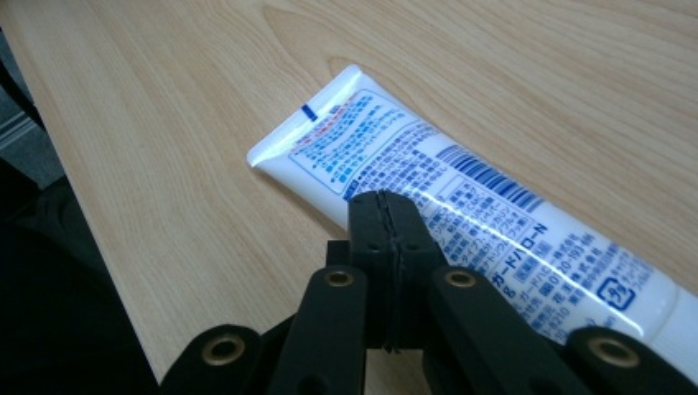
Is the white toothpaste tube at x=387, y=137 nearer than 6 centimeters to the camera or not?
No.
